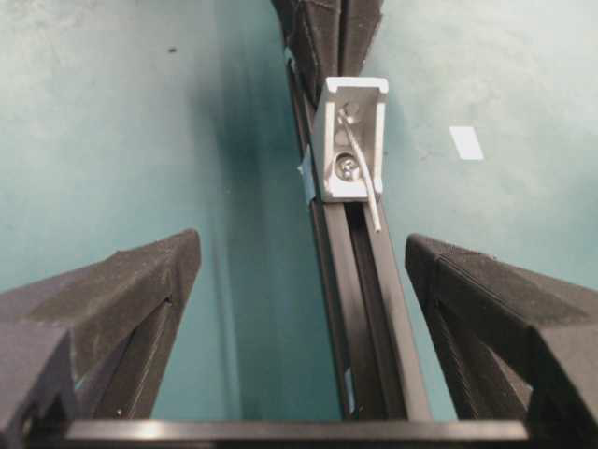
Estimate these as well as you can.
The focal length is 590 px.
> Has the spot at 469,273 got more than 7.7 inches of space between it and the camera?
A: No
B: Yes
A
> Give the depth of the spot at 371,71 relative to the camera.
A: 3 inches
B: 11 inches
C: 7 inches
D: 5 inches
B
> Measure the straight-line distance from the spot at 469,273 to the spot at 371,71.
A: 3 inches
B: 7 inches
B
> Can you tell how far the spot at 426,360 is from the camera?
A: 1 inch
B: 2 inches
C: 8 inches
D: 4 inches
C
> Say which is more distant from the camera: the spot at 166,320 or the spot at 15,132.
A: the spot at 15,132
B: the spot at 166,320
A
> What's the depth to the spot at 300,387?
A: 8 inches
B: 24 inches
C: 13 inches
A
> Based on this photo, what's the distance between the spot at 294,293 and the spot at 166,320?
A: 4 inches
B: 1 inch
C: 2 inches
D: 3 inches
D
